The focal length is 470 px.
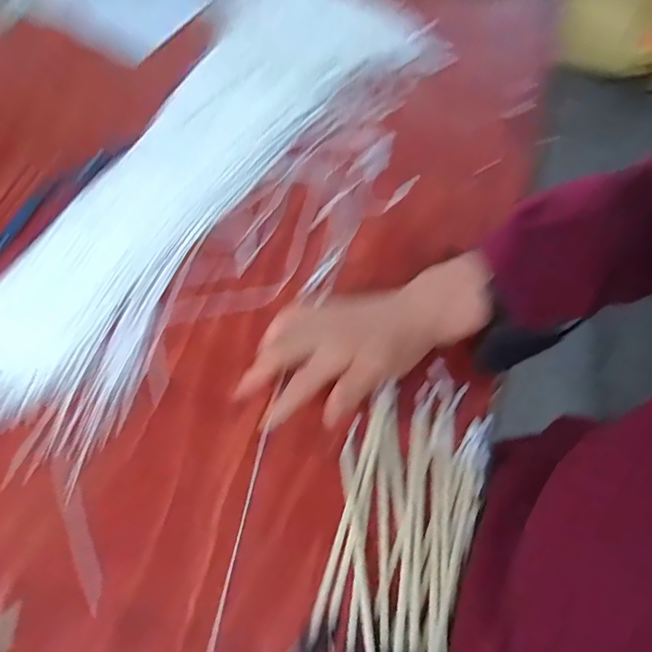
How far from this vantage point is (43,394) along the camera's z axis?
1.314 feet

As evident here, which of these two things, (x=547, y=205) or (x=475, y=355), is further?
(x=475, y=355)

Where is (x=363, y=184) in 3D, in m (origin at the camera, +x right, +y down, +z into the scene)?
(0.040, -0.145, 0.508)

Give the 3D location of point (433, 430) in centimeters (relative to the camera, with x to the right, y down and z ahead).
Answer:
(8.9, 8.8, 37.8)

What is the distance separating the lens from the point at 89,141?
0.69 m

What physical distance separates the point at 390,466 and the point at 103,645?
23.9cm

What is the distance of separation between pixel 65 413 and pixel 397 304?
0.29m

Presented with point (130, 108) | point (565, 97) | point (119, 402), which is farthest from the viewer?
point (565, 97)

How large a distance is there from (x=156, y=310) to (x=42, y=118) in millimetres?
428

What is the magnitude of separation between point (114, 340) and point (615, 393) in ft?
1.71

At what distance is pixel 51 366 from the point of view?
413 mm

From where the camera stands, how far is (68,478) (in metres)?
0.37

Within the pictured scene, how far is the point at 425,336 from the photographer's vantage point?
36.5 centimetres

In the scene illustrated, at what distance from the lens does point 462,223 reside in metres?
0.47

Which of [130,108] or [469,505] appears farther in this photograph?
[130,108]

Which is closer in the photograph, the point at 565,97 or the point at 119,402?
the point at 119,402

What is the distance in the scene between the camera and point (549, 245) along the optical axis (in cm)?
35.1

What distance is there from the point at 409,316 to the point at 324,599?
21.7 cm

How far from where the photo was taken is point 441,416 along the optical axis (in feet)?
1.26

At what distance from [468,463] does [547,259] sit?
6.67 inches

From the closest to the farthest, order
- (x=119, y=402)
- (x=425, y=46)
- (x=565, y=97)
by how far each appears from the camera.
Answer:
(x=119, y=402) < (x=425, y=46) < (x=565, y=97)

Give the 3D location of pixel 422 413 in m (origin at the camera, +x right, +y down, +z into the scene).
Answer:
(0.081, 0.074, 0.385)

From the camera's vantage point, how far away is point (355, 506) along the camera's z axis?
346 mm
